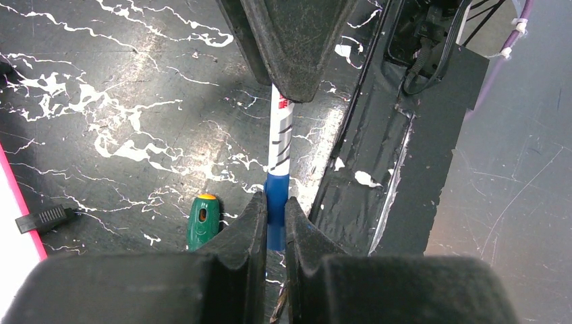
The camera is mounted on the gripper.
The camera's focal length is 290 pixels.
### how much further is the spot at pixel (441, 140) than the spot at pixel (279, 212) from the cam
Approx. 17.4 cm

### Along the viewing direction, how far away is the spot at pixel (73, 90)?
Approx. 27.4 cm

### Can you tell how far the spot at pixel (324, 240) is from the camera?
Approx. 8.7 cm

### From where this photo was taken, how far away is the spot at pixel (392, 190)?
Approx. 30.0 cm

